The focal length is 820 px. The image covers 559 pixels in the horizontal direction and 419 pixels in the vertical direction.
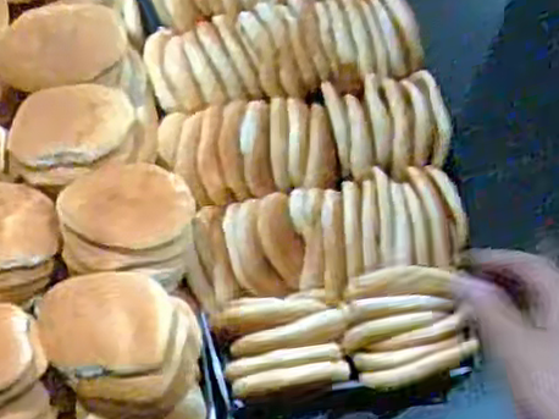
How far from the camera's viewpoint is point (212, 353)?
1097 millimetres

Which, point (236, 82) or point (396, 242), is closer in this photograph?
point (396, 242)

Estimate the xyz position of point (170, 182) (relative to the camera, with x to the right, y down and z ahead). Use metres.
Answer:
(-0.143, -0.035, 1.070)

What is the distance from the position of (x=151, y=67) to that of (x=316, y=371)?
532 mm

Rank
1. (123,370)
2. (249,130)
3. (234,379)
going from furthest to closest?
(249,130) > (234,379) > (123,370)

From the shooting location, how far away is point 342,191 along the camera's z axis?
3.884ft

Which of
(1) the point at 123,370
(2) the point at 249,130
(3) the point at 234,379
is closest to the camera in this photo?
(1) the point at 123,370

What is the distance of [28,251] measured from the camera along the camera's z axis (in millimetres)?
1002

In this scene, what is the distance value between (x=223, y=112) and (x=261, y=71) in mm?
97

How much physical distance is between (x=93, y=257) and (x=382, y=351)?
40.2 cm

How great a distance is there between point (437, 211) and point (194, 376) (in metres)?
0.412

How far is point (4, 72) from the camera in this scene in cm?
116.1

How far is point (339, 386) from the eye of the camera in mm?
1105

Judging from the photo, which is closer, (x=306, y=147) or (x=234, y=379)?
(x=234, y=379)

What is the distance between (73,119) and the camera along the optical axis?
3.505 feet

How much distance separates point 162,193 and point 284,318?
240mm

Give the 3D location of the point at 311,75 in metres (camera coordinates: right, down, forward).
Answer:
(0.050, -0.207, 1.269)

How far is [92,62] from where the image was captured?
1.157 meters

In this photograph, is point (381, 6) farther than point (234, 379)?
Yes

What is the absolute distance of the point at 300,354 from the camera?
1.112 meters

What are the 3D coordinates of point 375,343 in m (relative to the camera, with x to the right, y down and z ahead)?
(0.130, 0.182, 1.099)

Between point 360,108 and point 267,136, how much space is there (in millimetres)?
147

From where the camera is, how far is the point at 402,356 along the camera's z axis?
1.085 meters
